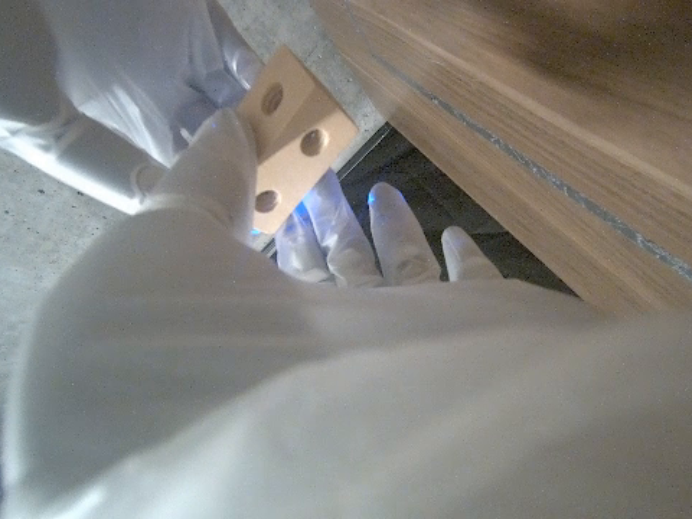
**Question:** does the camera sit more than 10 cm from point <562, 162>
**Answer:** yes

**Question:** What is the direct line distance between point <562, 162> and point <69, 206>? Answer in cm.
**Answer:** That's roughly 83.4 cm.

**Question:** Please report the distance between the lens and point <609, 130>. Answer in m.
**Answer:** Close to 0.183 m.

